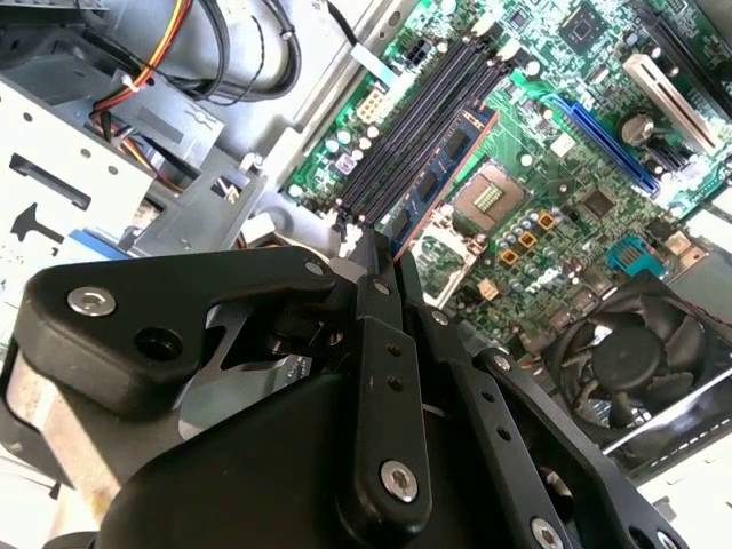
Query: In this picture, how far from the camera is the spot at 663,292?
Result: 275 mm
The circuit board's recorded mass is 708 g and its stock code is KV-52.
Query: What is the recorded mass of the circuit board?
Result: 708 g
Query: What distance is the ram at 440,172 from the camera at?
Result: 146 mm
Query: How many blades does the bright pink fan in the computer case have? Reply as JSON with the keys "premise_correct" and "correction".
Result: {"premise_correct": false, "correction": "The fan is black, not bright pink."}
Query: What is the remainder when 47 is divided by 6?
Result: The remainder is 5.
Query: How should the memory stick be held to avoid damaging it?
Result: By its edges, avoiding the contacts
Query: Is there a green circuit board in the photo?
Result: Yes, there is a green circuit board in view.
